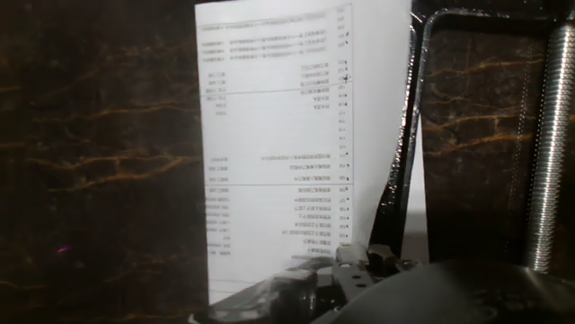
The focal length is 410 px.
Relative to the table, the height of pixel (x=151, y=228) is 0.000m.
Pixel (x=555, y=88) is 0.015m above the table.
